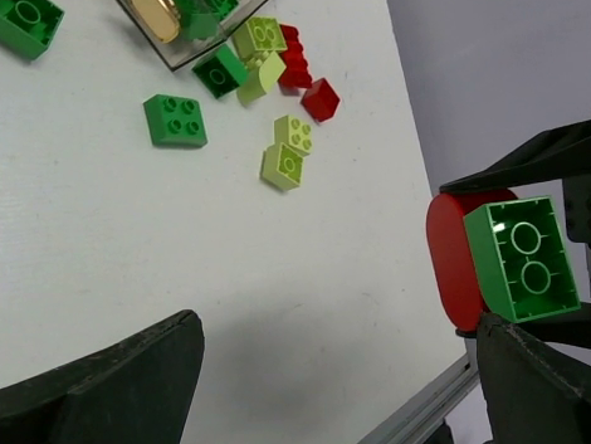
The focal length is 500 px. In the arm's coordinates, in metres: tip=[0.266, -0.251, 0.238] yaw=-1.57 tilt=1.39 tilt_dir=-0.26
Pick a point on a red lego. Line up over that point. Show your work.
Red lego: at (321, 99)
Where the gripper would land: (10, 379)
Offset right in the picture ≈ 0.207 m
Offset up in the picture ≈ 0.313 m
Picture right, in the arm's axes = (cos(yaw), sin(yaw)) = (cos(-1.57), sin(-1.57)) = (0.001, -1.000)
Picture up, in the arm's axes = (-sin(yaw), cos(yaw)) = (1.000, 0.001)
Move = offset right × picture right + offset up × picture up = 0.207 × (0.001, -1.000) + 0.313 × (1.000, 0.001) = (0.313, -0.207) m
Target = tip + move = (0.266, -0.251) + (0.313, -0.207) = (0.579, -0.458) m
Length of the move = √(0.313² + (-0.207)²) = 0.375 m
Already lined up (within 0.02 m)? 0.375 ≥ 0.02, so no
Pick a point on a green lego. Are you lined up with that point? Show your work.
Green lego: at (22, 18)
Where the gripper would land: (10, 379)
Offset right in the picture ≈ -0.053 m, ignoring height (the point only appears right of the landing spot because of the viewpoint)
Offset up in the picture ≈ 0.198 m
Picture right, in the arm's axes = (cos(yaw), sin(yaw)) = (cos(-1.57), sin(-1.57)) = (0.001, -1.000)
Picture up, in the arm's axes = (-sin(yaw), cos(yaw)) = (1.000, 0.001)
Move = offset right × picture right + offset up × picture up = -0.053 × (0.001, -1.000) + 0.198 × (1.000, 0.001) = (0.198, 0.053) m
Target = tip + move = (0.266, -0.251) + (0.198, 0.053) = (0.464, -0.198) m
Length of the move = √(0.198² + 0.053²) = 0.205 m
Lined up (within 0.02 m)? 0.205 ≥ 0.02, so no
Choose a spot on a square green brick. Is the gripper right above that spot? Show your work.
Square green brick: at (293, 131)
Where the gripper would land: (10, 379)
Offset right in the picture ≈ 0.174 m
Offset up in the picture ≈ 0.255 m
Picture right, in the arm's axes = (cos(yaw), sin(yaw)) = (cos(-1.57), sin(-1.57)) = (0.001, -1.000)
Picture up, in the arm's axes = (-sin(yaw), cos(yaw)) = (1.000, 0.001)
Move = offset right × picture right + offset up × picture up = 0.174 × (0.001, -1.000) + 0.255 × (1.000, 0.001) = (0.255, -0.174) m
Target = tip + move = (0.266, -0.251) + (0.255, -0.174) = (0.521, -0.425) m
Length of the move = √(0.255² + (-0.174)²) = 0.309 m
Lined up (within 0.02 m)? 0.309 ≥ 0.02, so no
